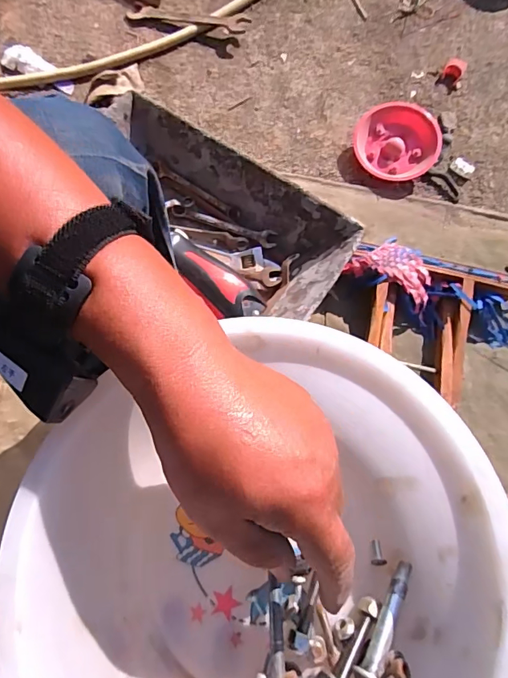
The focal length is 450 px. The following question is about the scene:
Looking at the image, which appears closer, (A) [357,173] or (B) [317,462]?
(B) [317,462]

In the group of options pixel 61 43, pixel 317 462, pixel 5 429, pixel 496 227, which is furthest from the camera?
pixel 61 43

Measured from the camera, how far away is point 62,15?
95.5 cm

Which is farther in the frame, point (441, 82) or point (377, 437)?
point (441, 82)

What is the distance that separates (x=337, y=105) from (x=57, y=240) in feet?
2.89

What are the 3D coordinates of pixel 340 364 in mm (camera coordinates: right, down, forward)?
(53, 15, 284)

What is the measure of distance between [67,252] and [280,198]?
580mm

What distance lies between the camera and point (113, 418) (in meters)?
0.29

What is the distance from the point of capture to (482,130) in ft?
3.01

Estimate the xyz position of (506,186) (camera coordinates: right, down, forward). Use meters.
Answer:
(0.489, -0.297, 0.885)

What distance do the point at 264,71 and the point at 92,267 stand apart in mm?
915

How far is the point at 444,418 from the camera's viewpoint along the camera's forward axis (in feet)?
0.83

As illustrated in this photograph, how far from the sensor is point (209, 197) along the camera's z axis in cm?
80.1

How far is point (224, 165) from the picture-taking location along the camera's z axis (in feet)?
2.48

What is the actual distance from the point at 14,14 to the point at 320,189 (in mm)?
793

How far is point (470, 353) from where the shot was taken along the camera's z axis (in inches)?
30.05

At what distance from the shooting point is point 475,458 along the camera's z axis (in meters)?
0.24

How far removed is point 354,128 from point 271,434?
0.85 m

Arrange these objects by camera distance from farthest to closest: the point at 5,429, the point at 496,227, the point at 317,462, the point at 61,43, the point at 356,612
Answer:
the point at 61,43 > the point at 496,227 > the point at 5,429 > the point at 356,612 > the point at 317,462

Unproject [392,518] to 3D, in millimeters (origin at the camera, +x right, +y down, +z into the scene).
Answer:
(87, 113, 294)

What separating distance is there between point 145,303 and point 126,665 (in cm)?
20.7

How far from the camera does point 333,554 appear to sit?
0.702ft

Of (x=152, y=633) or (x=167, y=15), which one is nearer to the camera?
(x=152, y=633)
